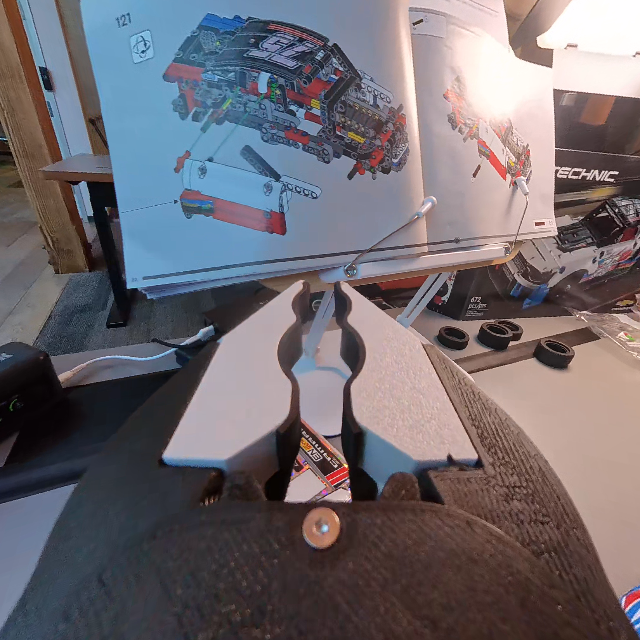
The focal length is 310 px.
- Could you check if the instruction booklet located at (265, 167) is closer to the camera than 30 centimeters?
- Yep.
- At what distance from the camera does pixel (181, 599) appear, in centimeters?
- 4.4 centimeters.
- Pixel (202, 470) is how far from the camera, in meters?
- 0.063 meters.
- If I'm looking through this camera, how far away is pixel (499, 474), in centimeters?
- 6.2 centimeters.
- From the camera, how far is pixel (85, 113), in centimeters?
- 267.8 centimeters.
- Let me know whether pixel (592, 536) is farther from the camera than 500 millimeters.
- Nope.
